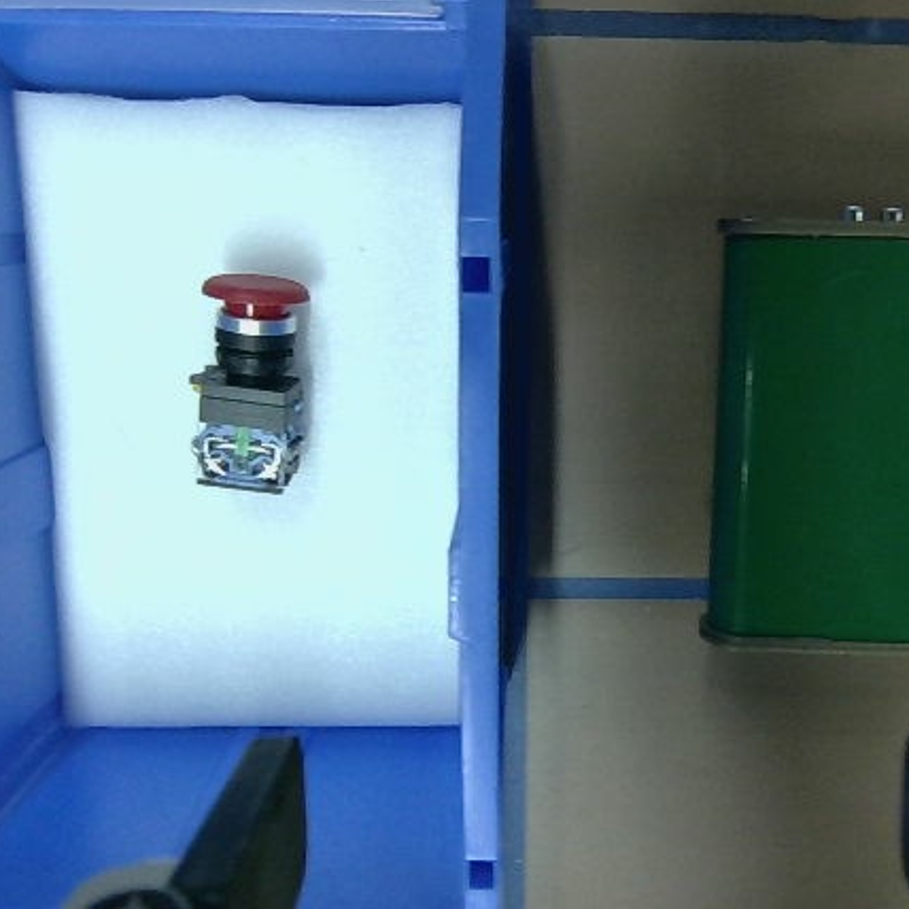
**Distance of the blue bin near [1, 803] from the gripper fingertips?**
12.1 in

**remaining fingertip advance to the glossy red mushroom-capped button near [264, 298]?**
7.9 in

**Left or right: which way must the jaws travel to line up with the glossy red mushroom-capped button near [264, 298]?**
left

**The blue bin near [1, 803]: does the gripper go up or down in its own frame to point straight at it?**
down

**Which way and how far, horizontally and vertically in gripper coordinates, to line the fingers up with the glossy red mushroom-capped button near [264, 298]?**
left: 4.4 in; up: 2.9 in

